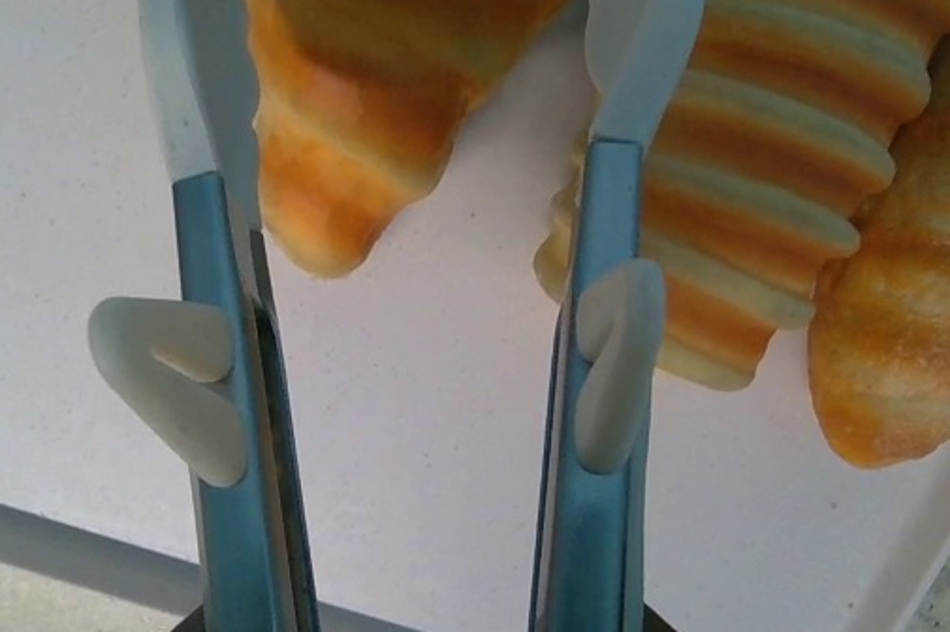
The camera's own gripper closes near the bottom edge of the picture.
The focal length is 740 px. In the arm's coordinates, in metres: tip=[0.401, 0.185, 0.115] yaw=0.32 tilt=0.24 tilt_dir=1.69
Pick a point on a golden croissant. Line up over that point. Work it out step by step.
Golden croissant: at (824, 23)
Where the gripper would land: (401, 406)
Error right in the image ≈ 0.079 m
Error up in the image ≈ 0.086 m
Image right, in the arm's axes = (cos(yaw), sin(yaw)) = (cos(0.32), sin(0.32)) = (0.949, 0.315)
Image up, in the arm's axes = (-sin(yaw), cos(yaw)) = (-0.315, 0.949)
Move = error right * image right + error up * image up = 0.079 * (0.949, 0.315) + 0.086 * (-0.315, 0.949) = (0.048, 0.106) m
New position = tip + move = (0.401, 0.185) + (0.048, 0.106) = (0.449, 0.291) m
Length of the move = sqrt(0.048^2 + 0.106^2) = 0.116 m
Lined up already (within 0.02 m)? 0.116 >= 0.02, so no
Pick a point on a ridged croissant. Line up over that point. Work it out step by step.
Ridged croissant: at (911, 324)
Where the gripper would land: (401, 406)
Error right in the image ≈ 0.111 m
Error up in the image ≈ 0.026 m
Image right, in the arm's axes = (cos(yaw), sin(yaw)) = (cos(0.32), sin(0.32)) = (0.949, 0.315)
Image up, in the arm's axes = (-sin(yaw), cos(yaw)) = (-0.315, 0.949)
Move = error right * image right + error up * image up = 0.111 * (0.949, 0.315) + 0.026 * (-0.315, 0.949) = (0.097, 0.060) m
New position = tip + move = (0.401, 0.185) + (0.097, 0.060) = (0.498, 0.245) m
Length of the move = sqrt(0.097^2 + 0.060^2) = 0.114 m
Lined up already (within 0.02 m)? 0.114 >= 0.02, so no
